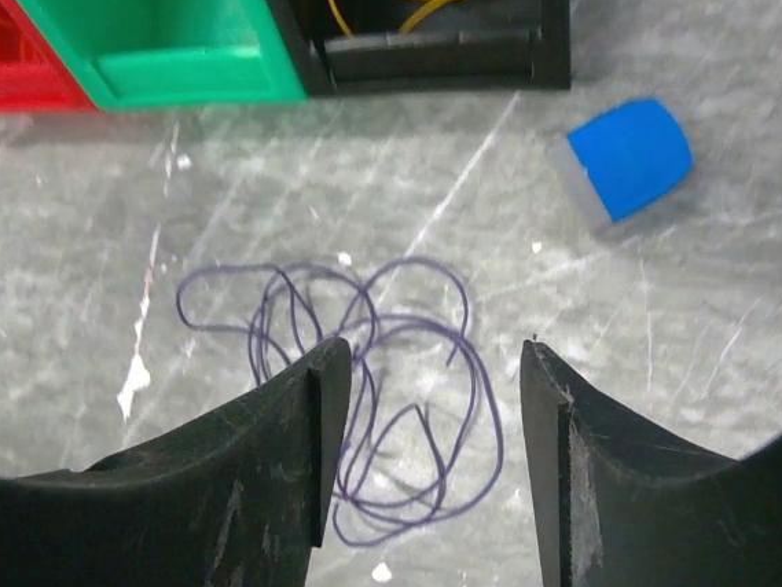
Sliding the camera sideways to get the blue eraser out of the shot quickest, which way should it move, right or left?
left

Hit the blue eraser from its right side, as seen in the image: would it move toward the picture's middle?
yes

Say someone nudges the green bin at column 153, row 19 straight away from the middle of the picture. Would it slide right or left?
left

